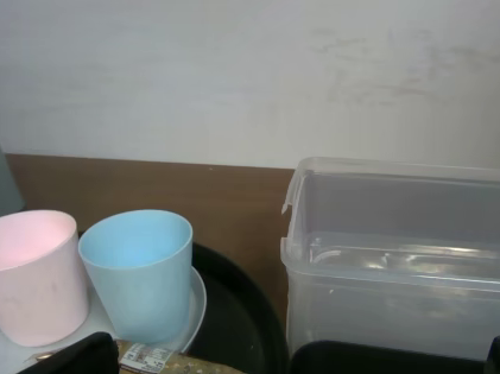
**With x increasing toward the image's left edge, which of the pink cup at column 17, row 279 or the light-blue cup at column 138, row 273 has the smaller x?
A) the light-blue cup
B) the pink cup**
A) the light-blue cup

**Would a gripper starting at the left edge of the image have more or less risk of hitting the light-blue cup at column 138, row 273 than one at the right edge?
A) less
B) more**
B) more

**A gripper heading camera-right to come level with the pink cup at column 17, row 279 halts here. Which error is this, overshot or stopped short?
A) overshot
B) stopped short**
A) overshot

